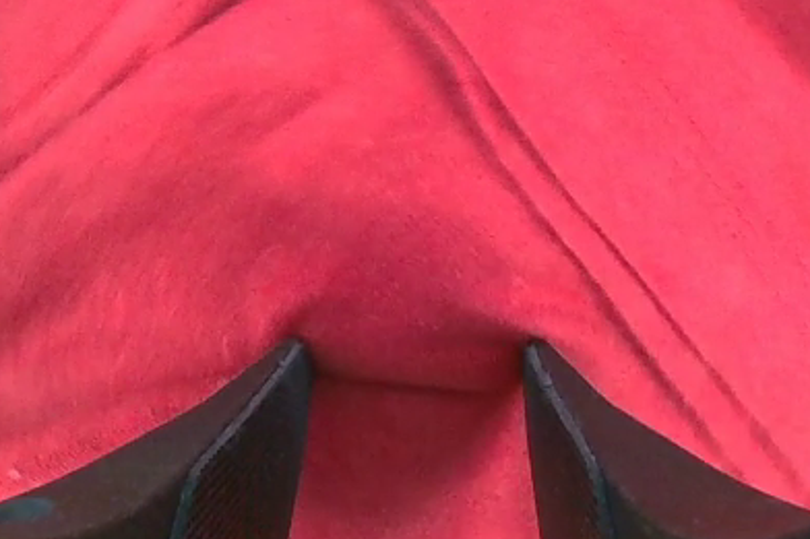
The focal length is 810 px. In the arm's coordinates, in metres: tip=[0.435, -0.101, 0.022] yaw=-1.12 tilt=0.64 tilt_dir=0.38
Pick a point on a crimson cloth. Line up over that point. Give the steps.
Crimson cloth: at (676, 67)
Spot straight below the gripper: (410, 359)
Gap right in the image ≈ 0.046 m
Gap up in the image ≈ 0.052 m
Image right, in the arm's axes = (cos(yaw), sin(yaw)) = (cos(-1.12), sin(-1.12)) = (0.436, -0.900)
Image up, in the arm's axes = (-sin(yaw), cos(yaw)) = (0.900, 0.436)
Move = gap right · image right + gap up · image up = 0.046 · (0.436, -0.900) + 0.052 · (0.900, 0.436) = (0.067, -0.019) m
Target = tip + move = (0.435, -0.101) + (0.067, -0.019) = (0.502, -0.120) m
Distance to move = √(0.067² + (-0.019)²) = 0.070 m
Lined up to begin with (within 0.02 m)? 0.070 ≥ 0.02, so no
